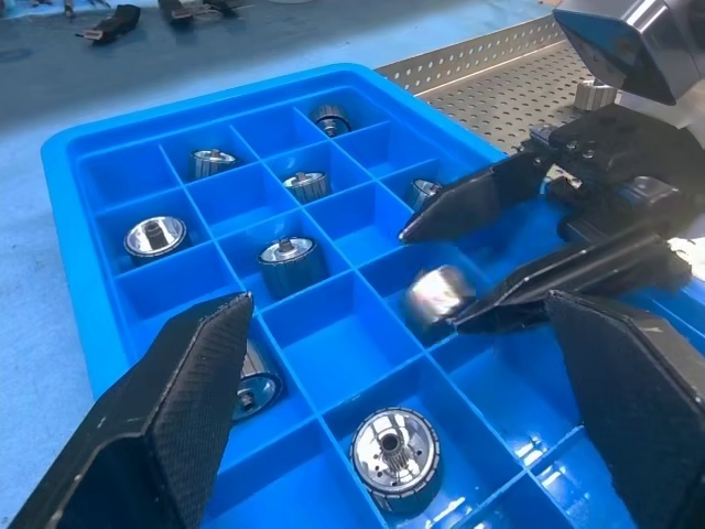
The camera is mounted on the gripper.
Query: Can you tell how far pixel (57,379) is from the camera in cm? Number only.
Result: 22.9
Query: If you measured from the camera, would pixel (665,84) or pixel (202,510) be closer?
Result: pixel (202,510)
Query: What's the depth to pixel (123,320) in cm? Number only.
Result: 19.5
